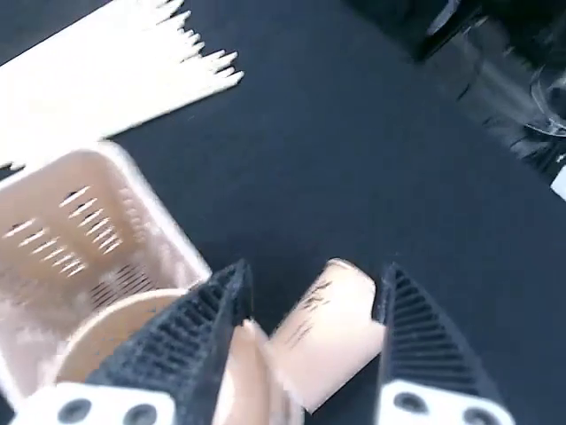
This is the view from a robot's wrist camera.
real distance the spot at pixel (421, 319) to the spot at pixel (285, 280):
0.235 m
real distance the spot at pixel (230, 78) to the spot at pixel (109, 276):
0.207 m
real distance the spot at pixel (34, 409) to the spot at pixel (327, 262):
0.283 m
less depth (the spot at pixel (421, 319) vs the spot at pixel (102, 297)):
the spot at pixel (421, 319)
nearest pick (the spot at pixel (34, 409), the spot at pixel (327, 262)):
the spot at pixel (34, 409)
the spot at pixel (285, 280) camera distance:
0.332 m
farther item, the spot at pixel (109, 276) vs the spot at pixel (230, 78):
the spot at pixel (230, 78)
